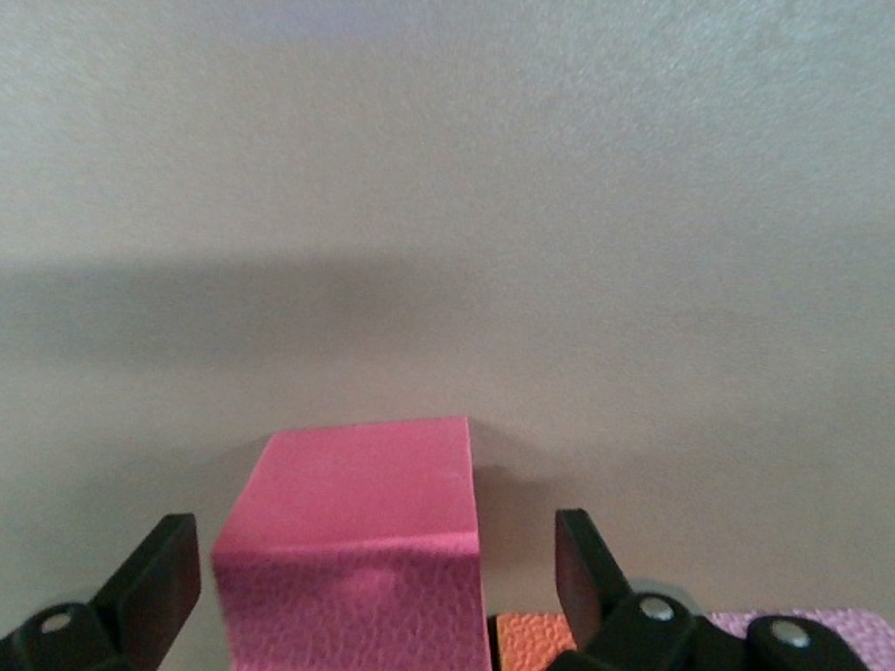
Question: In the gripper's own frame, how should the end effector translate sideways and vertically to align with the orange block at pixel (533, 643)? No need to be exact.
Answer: 2 inches to the right and 2 inches down

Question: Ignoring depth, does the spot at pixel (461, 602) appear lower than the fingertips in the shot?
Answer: yes

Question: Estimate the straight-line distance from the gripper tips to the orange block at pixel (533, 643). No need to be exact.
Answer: roughly 3 inches

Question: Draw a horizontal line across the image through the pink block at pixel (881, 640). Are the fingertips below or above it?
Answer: above

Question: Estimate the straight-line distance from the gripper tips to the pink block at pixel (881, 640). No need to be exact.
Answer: roughly 6 inches

